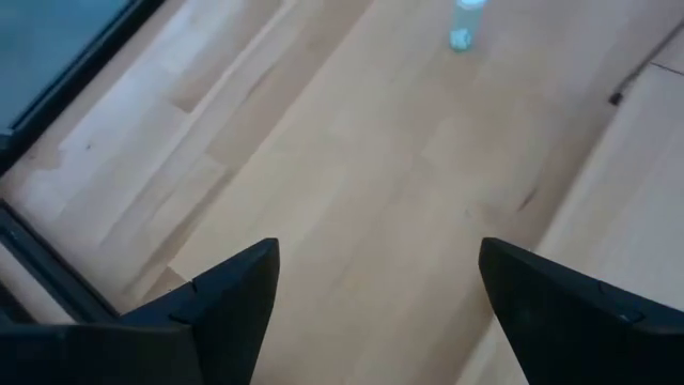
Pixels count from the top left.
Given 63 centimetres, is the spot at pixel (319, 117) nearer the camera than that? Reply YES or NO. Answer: YES
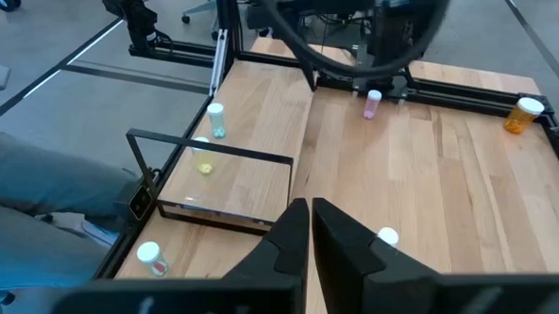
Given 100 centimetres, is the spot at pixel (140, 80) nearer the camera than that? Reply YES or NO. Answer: NO
